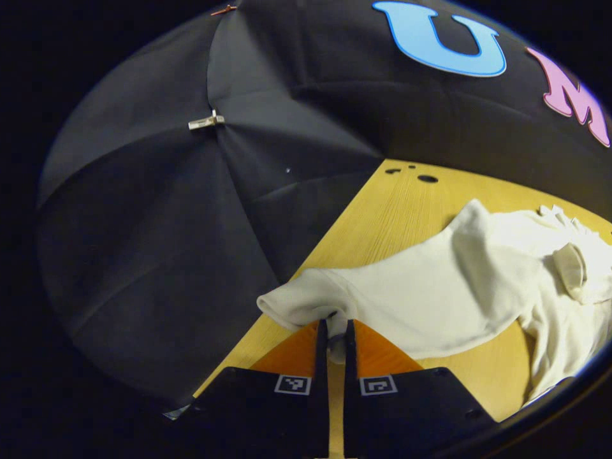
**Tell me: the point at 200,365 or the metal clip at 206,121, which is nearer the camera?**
the metal clip at 206,121

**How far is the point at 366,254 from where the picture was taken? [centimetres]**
around 27.7 centimetres

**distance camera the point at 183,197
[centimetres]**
around 45.8 centimetres

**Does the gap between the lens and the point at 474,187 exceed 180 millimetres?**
yes

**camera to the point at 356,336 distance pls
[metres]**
around 0.109 metres

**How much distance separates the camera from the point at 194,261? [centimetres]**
around 51.2 centimetres

